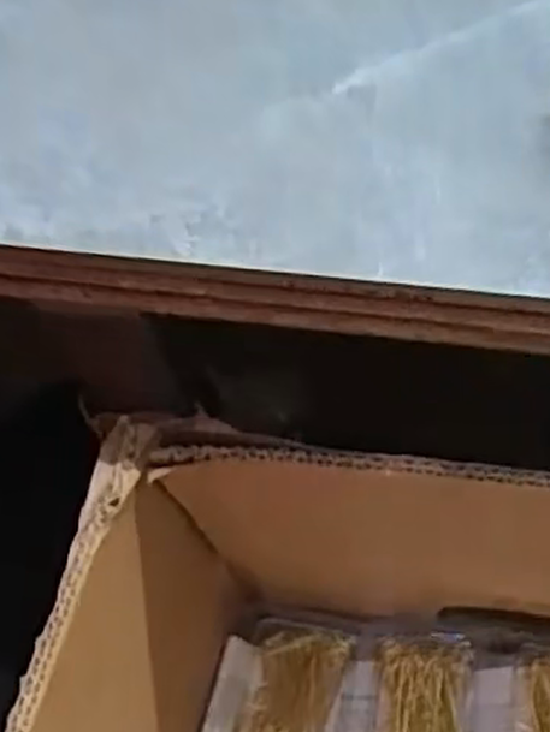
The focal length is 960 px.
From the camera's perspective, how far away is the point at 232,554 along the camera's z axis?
0.50 m

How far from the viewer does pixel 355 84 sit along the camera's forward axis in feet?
1.19

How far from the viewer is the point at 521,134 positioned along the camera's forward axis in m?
0.34

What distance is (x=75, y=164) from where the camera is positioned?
363 millimetres

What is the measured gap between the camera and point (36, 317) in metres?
0.52

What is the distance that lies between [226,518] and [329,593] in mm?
115

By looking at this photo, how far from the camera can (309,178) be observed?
1.130 feet

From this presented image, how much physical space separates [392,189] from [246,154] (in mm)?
57

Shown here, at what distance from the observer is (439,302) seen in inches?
12.43

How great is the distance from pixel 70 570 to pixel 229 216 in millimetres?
136

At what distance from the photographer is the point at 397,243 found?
31.7 cm

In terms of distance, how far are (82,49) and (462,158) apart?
165 millimetres

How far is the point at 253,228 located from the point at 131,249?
0.134 feet

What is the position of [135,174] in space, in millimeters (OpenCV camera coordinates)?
(-48, -67, 357)

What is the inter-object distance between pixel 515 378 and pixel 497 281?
8.88 inches

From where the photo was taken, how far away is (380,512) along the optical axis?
0.39 m

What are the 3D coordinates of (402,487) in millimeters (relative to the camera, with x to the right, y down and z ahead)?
(49, 46, 362)

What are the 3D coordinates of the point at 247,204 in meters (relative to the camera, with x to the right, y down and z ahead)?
(-0.008, -0.055, 0.339)
